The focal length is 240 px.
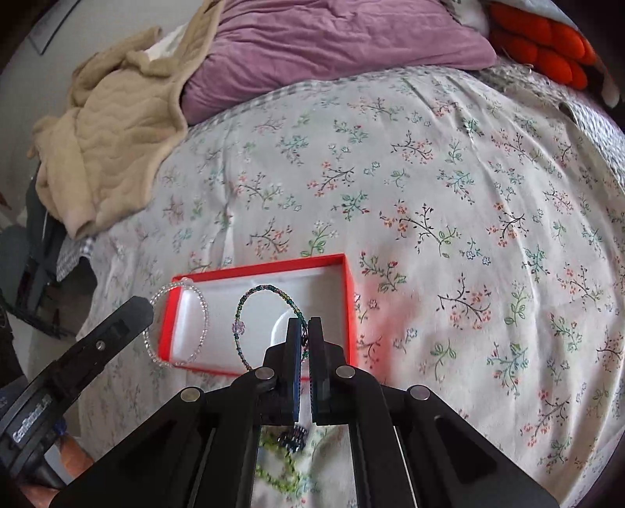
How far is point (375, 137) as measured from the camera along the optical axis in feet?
0.90

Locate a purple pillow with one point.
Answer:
[332, 43]

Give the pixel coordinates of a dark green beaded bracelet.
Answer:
(269,287)

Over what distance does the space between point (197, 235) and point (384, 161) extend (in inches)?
10.74

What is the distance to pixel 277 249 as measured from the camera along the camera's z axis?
26.6 cm

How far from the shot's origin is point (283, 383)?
2.97 inches

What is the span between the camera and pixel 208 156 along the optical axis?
0.35 m

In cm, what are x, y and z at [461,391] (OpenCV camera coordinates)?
(12.5, 10.2, 14.3)

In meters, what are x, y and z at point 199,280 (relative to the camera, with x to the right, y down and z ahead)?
(-0.109, 0.017, 0.228)

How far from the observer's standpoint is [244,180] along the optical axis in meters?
0.32

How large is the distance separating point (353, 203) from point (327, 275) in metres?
0.11

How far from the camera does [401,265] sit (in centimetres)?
21.3

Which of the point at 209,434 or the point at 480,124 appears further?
the point at 480,124

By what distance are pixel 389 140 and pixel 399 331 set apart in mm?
234

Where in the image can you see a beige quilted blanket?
(113, 137)

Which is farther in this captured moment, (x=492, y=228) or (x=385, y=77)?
(x=385, y=77)

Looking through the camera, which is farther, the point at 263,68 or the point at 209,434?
the point at 263,68

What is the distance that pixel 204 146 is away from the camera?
1.221ft

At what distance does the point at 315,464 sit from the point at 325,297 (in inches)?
5.99

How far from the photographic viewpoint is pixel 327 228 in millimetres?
256
